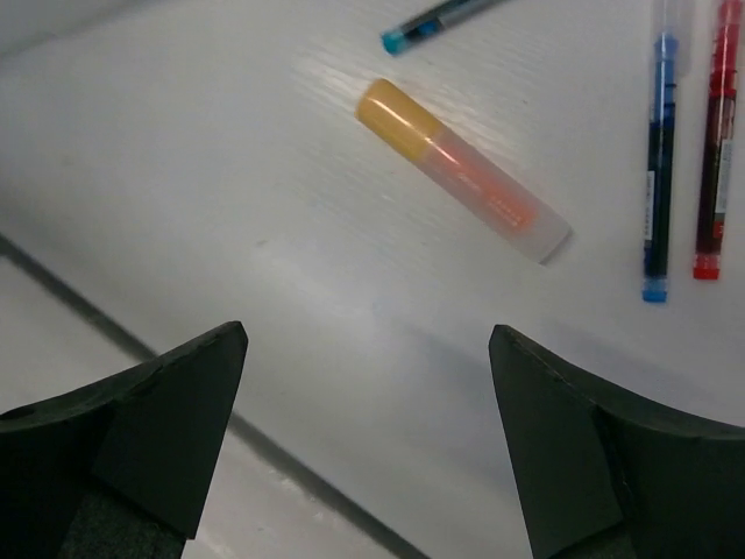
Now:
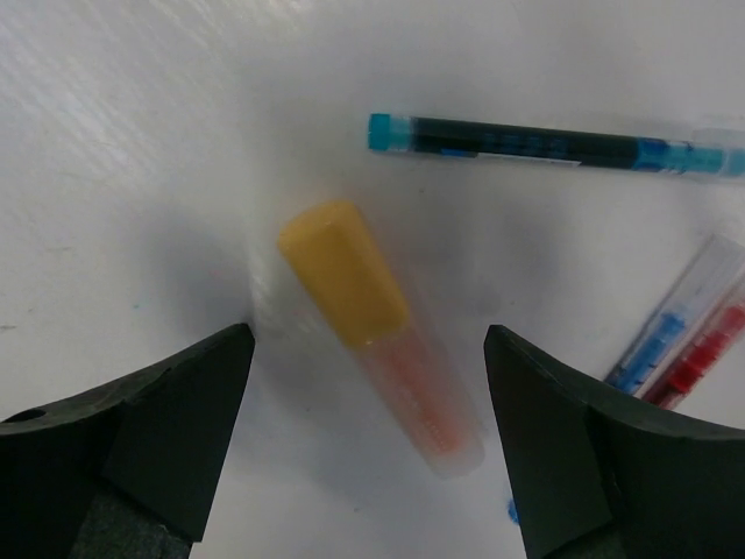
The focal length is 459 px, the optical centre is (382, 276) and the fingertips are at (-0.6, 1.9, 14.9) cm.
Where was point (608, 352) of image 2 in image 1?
[635, 99]
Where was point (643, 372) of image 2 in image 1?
[669, 92]
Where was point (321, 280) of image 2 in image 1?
[387, 125]
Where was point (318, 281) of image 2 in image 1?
[386, 127]
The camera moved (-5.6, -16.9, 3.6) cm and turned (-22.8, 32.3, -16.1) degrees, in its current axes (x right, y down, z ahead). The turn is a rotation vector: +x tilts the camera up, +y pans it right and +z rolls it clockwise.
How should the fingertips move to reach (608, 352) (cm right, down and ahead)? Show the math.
Match in image 1: (635, 99)
Lens distortion: small
Without the rotation = (635, 99) rotated by (22.8, -32.3, 16.1) degrees = (442, -53)
Shift in y = -53 - 352 = -405 px
Pixels from centre = -53 - 276 = -329 px
Depth = (focal length * move down - pixels from centre * move ahead) / shift = (459 * (-16.9) - (-329) * 3.6) / (-405) = (-7757.1 - (-1184.4)) / (-405) = -6572.7 / (-405) = 16.2 cm
Right of the camera = (x - centre x) * depth / focal length = (608 - 382) * 16.2 / 459 = 8.0 cm
Down from the camera = (y - centre y) * depth / focal length = (352 - 276) * 16.2 / 459 = 2.7 cm
From the fingertips = (right, down, depth) - fingertips = (8.0, 2.7, 16.2) - (-0.6, 1.9, 14.9) = (8.6, 0.8, 1.3) cm
Would the fingertips close on that exact spot? no
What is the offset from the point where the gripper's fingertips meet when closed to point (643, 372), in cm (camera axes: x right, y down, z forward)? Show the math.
Match in image 1: (669, 92)
Lens distortion: small
Without the rotation = (669, 92) rotated by (22.8, -32.3, 16.1) degrees = (469, -42)
Shift in y = -42 - 372 = -414 px
Pixels from centre = -42 - 276 = -318 px
Depth = (focal length * move down - pixels from centre * move ahead) / shift = (459 * (-16.9) - (-318) * 3.6) / (-414) = (-7757.1 - (-1144.8)) / (-414) = -6612.3 / (-414) = 16.0 cm
Right of the camera = (x - centre x) * depth / focal length = (643 - 382) * 16.0 / 459 = 9.1 cm
Down from the camera = (y - centre y) * depth / focal length = (372 - 276) * 16.0 / 459 = 3.3 cm
From the fingertips = (right, down, depth) - fingertips = (9.1, 3.3, 16.0) - (-0.6, 1.9, 14.9) = (9.7, 1.4, 1.1) cm
Would the fingertips close on that exact spot? no
